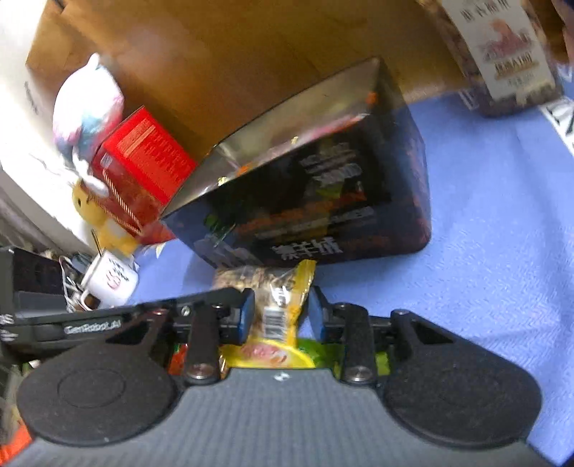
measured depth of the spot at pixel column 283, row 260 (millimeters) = 200
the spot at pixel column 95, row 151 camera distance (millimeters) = 319
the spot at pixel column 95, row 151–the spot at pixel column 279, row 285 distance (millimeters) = 356
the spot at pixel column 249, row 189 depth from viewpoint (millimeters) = 154
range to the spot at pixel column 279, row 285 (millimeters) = 149
